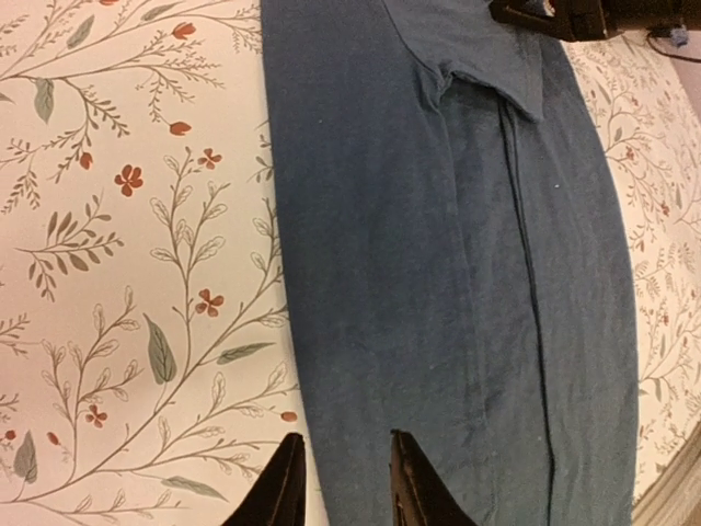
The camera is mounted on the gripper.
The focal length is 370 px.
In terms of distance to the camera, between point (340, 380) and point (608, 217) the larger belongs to point (608, 217).
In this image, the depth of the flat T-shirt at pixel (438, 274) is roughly 204 mm.
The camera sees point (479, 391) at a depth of 201 mm.
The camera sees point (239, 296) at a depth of 178 mm.
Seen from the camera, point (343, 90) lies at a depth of 211 mm.
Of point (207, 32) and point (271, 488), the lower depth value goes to point (271, 488).
